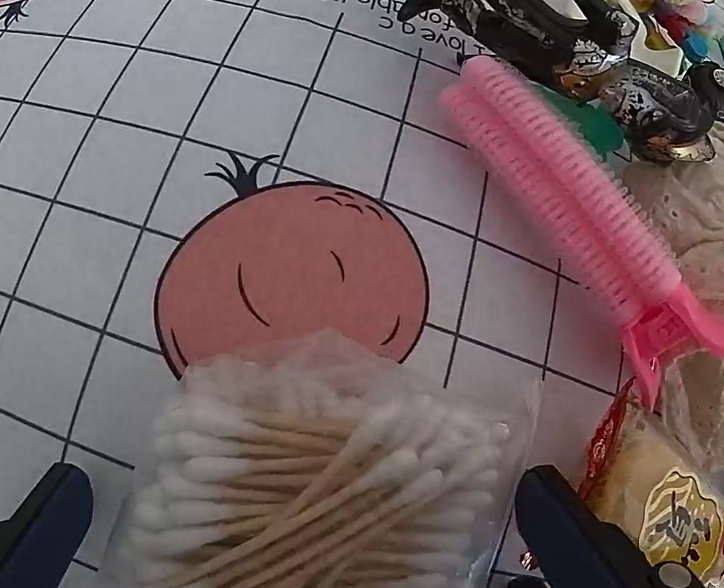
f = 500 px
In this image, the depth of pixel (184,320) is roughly 11.9 cm.
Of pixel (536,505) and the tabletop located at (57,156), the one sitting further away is the tabletop located at (57,156).
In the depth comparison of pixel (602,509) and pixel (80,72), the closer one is pixel (602,509).
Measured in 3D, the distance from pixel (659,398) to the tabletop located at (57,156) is 19.6 cm.
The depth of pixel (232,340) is 12.0 cm.
